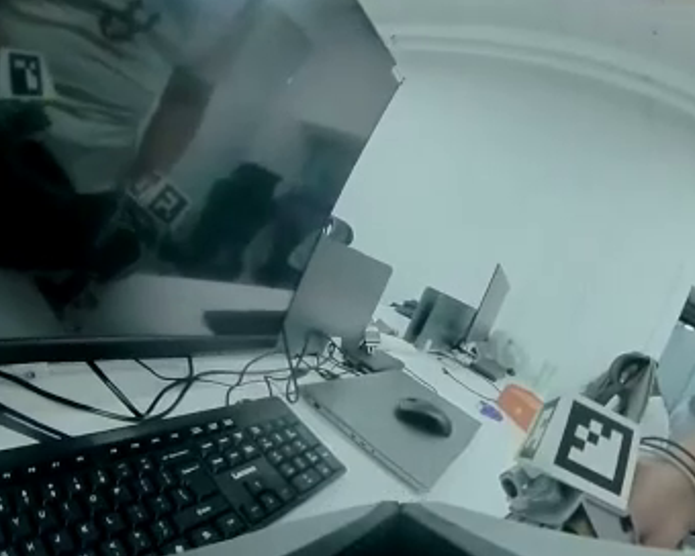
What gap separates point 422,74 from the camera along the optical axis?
265.4 centimetres

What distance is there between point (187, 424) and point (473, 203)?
230.9 cm

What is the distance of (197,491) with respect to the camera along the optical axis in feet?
0.69

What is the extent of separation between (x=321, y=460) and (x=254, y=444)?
0.08 meters

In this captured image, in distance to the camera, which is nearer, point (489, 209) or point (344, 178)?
point (344, 178)

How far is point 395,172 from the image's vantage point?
2.61m

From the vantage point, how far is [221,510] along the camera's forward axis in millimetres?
204

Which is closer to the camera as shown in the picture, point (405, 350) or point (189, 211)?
point (189, 211)

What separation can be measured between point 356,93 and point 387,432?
0.46 m

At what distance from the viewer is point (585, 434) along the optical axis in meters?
0.14

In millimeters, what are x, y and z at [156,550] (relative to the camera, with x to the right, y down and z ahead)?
(-143, 176, 148)

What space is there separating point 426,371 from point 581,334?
1380 millimetres

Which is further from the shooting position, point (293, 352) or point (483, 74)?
point (483, 74)

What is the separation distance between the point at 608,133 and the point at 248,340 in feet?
8.54

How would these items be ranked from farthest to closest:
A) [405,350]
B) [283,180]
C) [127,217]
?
[405,350]
[283,180]
[127,217]

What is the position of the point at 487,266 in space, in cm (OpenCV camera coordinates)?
(96.9, -10.8, 204.8)

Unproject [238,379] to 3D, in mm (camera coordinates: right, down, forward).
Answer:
(-174, 151, 459)

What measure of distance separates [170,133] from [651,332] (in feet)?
7.48

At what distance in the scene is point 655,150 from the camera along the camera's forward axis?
4.945ft

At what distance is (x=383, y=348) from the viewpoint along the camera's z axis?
984 mm

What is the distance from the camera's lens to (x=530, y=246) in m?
1.90

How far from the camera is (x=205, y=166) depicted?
0.807 ft

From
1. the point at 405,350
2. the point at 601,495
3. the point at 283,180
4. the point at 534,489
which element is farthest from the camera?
the point at 405,350
